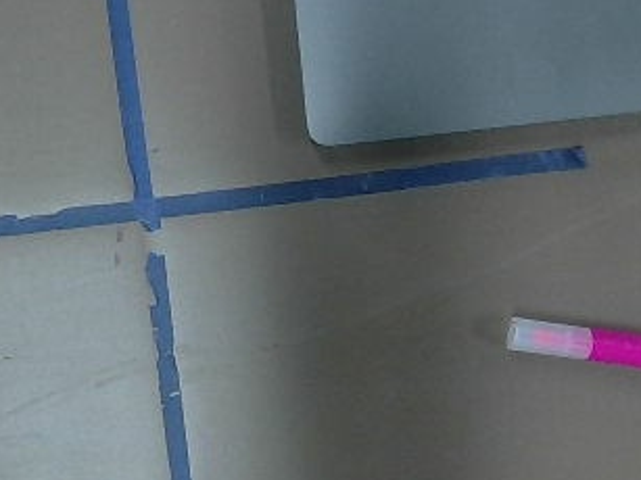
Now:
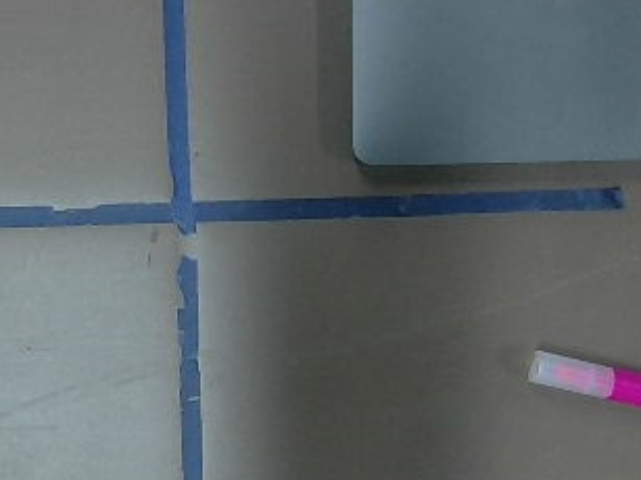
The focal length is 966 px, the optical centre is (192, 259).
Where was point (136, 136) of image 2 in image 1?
[93, 138]
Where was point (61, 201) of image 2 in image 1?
[24, 209]
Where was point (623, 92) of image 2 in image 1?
[574, 50]
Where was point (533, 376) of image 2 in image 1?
[510, 343]
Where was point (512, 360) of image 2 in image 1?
[489, 328]
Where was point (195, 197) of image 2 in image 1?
[156, 193]
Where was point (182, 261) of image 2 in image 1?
[150, 258]
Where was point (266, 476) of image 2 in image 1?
[253, 466]
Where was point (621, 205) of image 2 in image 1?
[584, 164]
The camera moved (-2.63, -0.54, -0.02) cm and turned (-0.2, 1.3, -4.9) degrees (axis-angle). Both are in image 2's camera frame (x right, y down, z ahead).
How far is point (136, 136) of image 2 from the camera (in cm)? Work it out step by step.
Match in image 1: (93, 138)
Lens distortion: small
Corrected for the turn = (93, 138) rotated by (0.2, -1.3, 4.9) degrees = (82, 125)
Disparity in x = 82 − 136 = -54 px
Pixels from centre = 82 − 192 = -110 px
Depth = (focal length × move right − pixels from centre × move ahead) / disparity = (966 × (-2.63) − (-110) × (-0.02)) / (-54) = (-2540.58 − 2.2) / (-54) = -2542.78 / (-54) = 47.1 cm
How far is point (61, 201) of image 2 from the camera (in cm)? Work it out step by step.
Match in image 1: (24, 209)
Lens distortion: small
Corrected for the turn = (24, 209) rotated by (0.2, -1.3, 4.9) degrees = (6, 190)
Disparity in x = 6 − 61 = -55 px
Pixels from centre = 6 − 192 = -186 px
Depth = (focal length × move right − pixels from centre × move ahead) / disparity = (966 × (-2.63) − (-186) × (-0.02)) / (-55) = (-2540.58 − 3.72) / (-55) = -2544.3 / (-55) = 46.3 cm
